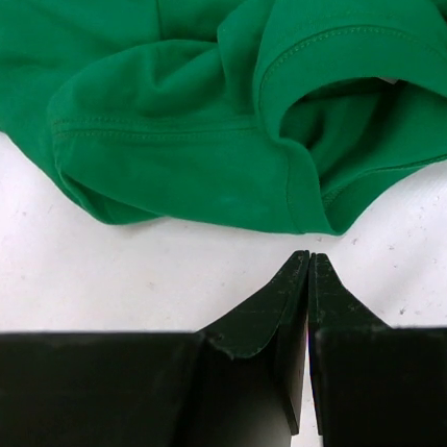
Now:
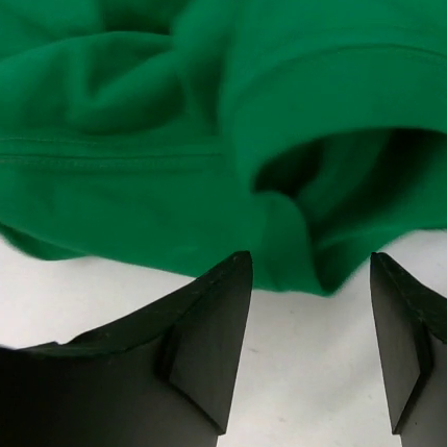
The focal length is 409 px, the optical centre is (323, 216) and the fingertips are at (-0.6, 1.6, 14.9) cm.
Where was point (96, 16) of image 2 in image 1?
[155, 30]
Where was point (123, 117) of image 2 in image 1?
[177, 100]
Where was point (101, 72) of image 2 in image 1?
[161, 68]
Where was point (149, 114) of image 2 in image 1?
[193, 99]
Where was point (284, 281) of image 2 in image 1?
[303, 225]
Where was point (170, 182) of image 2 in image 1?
[210, 150]
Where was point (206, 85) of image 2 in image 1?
[242, 69]
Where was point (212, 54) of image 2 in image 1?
[248, 44]
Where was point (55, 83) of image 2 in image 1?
[130, 77]
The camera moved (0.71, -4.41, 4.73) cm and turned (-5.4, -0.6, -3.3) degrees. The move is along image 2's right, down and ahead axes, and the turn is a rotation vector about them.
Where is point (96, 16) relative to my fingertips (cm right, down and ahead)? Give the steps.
In image 1: (155, 30)
Lens distortion: small
Without the rotation = (155, 30) rotated by (5.4, 0.6, 3.3) degrees = (164, -28)
Shift in x = 164 - 96 = 68 px
Pixels from centre = 164 - 323 = -159 px
Depth = (focal length * move right - pixels from centre * move ahead) / shift = (409 * 0.71 - (-159) * 4.73) / 68 = (290.39 - (-752.07)) / 68 = 1042.46 / 68 = 15.3 cm
Right of the camera: about -8.6 cm
Down from the camera: about -7.6 cm
Offset = (right, down, depth) - fingertips = (-8.6, -7.6, 15.3) - (-0.6, 1.6, 14.9) = (-8.0, -9.2, 0.4) cm
If I closed now, would that point be between the fingertips? no
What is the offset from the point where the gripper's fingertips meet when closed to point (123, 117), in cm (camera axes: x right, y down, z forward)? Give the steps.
In image 1: (177, 100)
Lens distortion: small
Without the rotation = (177, 100) rotated by (5.4, 0.6, 3.3) degrees = (185, 49)
Shift in y = 49 - 117 = -68 px
Pixels from centre = 49 - 216 = -167 px
Depth = (focal length * move down - pixels from centre * move ahead) / shift = (409 * (-4.41) - (-167) * 4.73) / (-68) = (-1803.69 - (-789.91)) / (-68) = -1013.78 / (-68) = 14.9 cm
Right of the camera = (x - centre x) * depth / focal length = (123 - 323) * 14.9 / 409 = -7.3 cm
Down from the camera = (y - centre y) * depth / focal length = (117 - 216) * 14.9 / 409 = -3.6 cm
Offset = (right, down, depth) - fingertips = (-7.3, -3.6, 14.9) - (-0.6, 1.6, 14.9) = (-6.7, -5.2, 0.0) cm
If I closed now, would that point be between the fingertips? no
